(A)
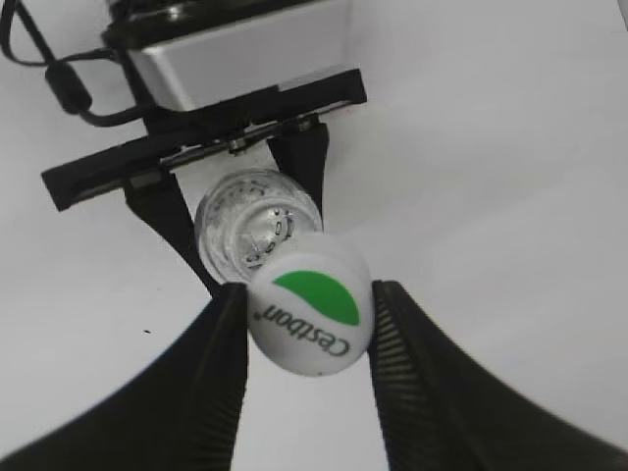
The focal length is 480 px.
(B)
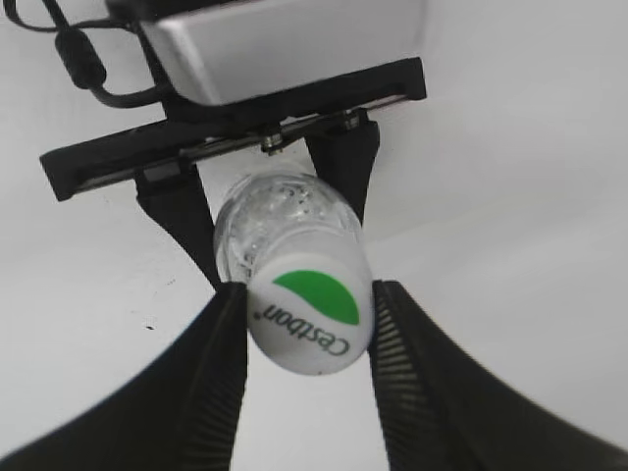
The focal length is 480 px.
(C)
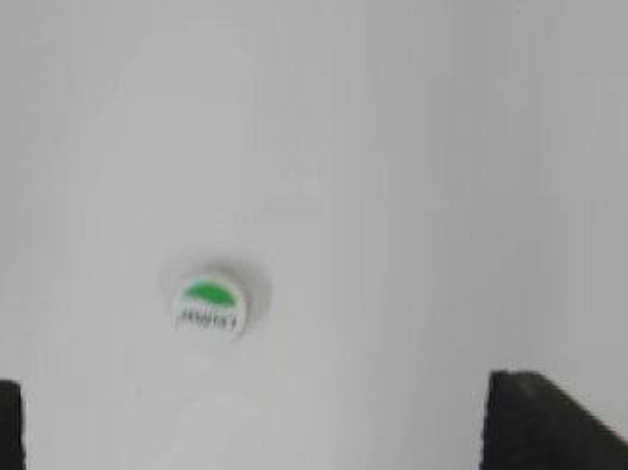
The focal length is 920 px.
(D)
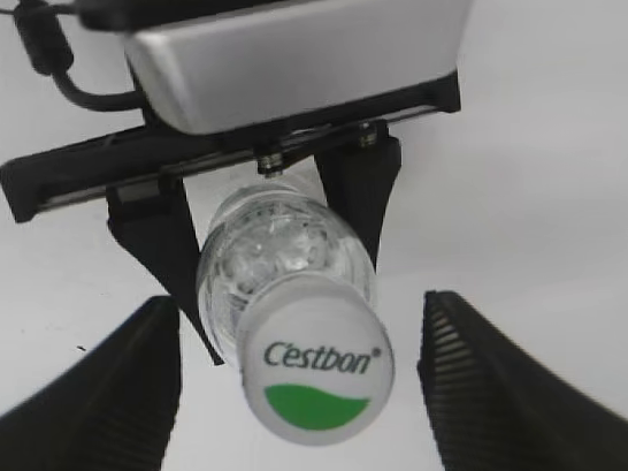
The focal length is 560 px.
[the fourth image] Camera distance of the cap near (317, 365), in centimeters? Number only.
10.2

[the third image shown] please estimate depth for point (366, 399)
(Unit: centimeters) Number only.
35.5

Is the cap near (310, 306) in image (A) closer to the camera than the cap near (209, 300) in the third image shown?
yes

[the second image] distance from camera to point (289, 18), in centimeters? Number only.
10.6

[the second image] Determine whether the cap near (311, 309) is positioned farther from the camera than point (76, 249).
no

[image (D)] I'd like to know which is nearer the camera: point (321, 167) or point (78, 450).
point (78, 450)

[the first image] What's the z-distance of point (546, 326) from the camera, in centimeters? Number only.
34.4

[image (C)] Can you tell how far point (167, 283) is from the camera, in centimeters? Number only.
36.2

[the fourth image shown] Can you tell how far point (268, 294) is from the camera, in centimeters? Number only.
11.0

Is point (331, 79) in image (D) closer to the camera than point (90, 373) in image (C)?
yes

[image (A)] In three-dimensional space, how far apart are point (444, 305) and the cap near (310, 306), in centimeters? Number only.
25.6

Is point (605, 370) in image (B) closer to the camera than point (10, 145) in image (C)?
yes

